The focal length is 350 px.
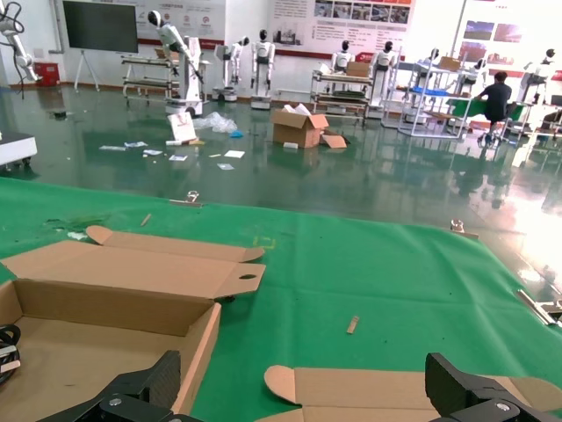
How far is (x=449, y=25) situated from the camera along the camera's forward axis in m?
5.31

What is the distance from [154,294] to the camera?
38.9cm

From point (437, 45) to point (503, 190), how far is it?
9.908 feet

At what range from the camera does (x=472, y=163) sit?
172.49 inches

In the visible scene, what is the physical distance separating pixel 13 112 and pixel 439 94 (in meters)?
5.90

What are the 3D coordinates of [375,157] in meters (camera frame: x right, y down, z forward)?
(1.142, -0.685, 4.249)

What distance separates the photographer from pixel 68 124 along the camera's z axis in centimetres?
421.1

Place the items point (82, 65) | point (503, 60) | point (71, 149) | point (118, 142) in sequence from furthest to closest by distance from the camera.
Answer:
point (82, 65) → point (503, 60) → point (118, 142) → point (71, 149)

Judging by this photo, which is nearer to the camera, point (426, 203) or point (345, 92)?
point (426, 203)

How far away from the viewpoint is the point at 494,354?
16.17 inches

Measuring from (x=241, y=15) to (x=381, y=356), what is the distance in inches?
262.23

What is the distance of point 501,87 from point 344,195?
3378mm

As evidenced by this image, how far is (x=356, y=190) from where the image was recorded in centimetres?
327.0

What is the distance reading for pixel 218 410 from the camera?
32.0 centimetres

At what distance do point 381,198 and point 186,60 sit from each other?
3592 mm

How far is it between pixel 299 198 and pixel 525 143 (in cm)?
441.5

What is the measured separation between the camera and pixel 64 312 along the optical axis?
1.314 feet

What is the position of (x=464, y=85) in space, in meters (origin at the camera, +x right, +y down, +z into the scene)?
(2.712, -1.899, 5.077)

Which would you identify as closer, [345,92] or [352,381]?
[352,381]

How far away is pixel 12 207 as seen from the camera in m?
0.66

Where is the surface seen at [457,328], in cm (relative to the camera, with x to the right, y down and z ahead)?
(23.0, 15.2, 45.1)

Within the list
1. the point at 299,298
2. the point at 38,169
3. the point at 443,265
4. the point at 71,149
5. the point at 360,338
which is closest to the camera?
the point at 360,338

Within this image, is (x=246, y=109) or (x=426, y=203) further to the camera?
(x=246, y=109)
